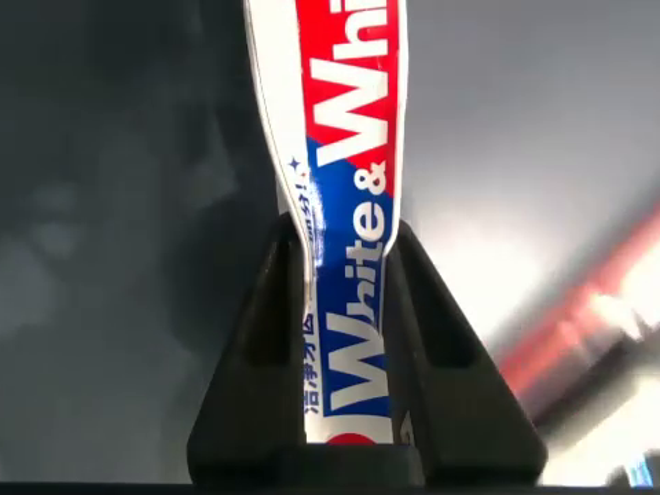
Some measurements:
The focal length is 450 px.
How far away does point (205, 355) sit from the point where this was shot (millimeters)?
172 millimeters.
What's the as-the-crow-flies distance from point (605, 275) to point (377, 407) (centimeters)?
11.0 centimeters.
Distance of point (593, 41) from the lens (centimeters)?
14.9 centimeters.
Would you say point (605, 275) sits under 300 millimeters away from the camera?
Yes.
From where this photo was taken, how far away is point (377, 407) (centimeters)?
11.4 centimeters.
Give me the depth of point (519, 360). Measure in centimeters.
17.4 centimeters.
